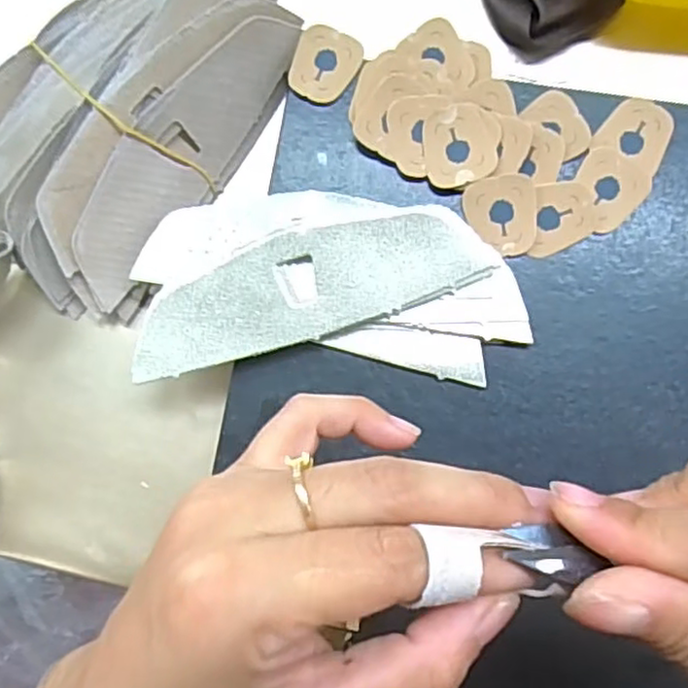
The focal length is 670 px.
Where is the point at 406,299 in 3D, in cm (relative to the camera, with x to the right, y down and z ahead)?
(2.9, -2.1, 31.7)

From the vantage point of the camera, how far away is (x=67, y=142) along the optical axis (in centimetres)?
32.1

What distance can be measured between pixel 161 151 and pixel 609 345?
237mm

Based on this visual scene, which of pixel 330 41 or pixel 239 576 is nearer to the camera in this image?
pixel 239 576

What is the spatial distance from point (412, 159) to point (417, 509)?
0.21m

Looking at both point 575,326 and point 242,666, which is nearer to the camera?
point 242,666

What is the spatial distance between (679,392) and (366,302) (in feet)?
0.50

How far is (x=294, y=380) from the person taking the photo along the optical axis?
33.1cm

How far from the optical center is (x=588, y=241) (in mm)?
326

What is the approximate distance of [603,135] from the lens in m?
0.33

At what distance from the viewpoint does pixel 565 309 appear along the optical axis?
1.062 feet

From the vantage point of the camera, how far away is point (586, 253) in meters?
0.33

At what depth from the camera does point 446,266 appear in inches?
12.42

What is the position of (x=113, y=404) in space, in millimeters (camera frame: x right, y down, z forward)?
(-121, 32, 355)

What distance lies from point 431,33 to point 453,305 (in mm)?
136

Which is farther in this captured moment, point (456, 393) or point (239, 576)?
point (456, 393)

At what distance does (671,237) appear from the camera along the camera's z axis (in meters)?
0.32

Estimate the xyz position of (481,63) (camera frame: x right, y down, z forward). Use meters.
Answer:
(0.068, -0.139, 0.334)

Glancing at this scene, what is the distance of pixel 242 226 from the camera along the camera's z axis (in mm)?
333

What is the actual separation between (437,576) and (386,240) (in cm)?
19.7
